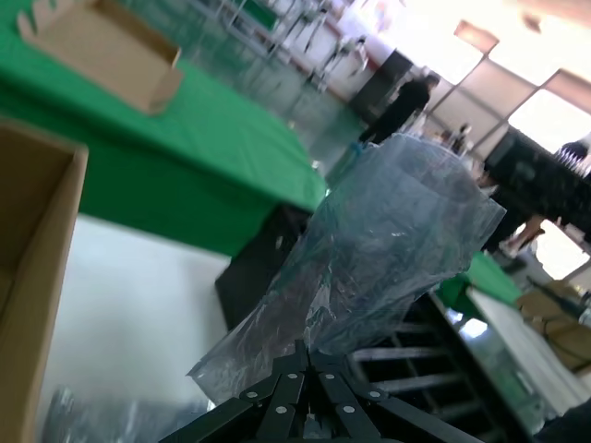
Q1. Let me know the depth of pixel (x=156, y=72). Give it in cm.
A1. Looks like 90.5 centimeters.

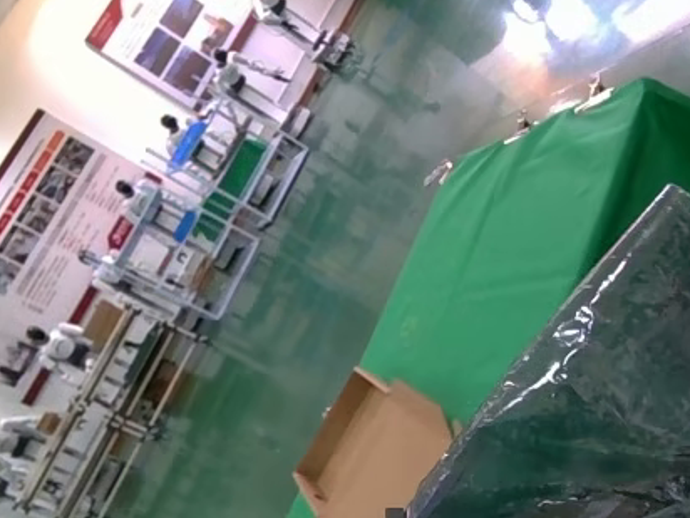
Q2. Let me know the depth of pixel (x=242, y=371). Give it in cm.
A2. Looks like 610.3 centimeters.

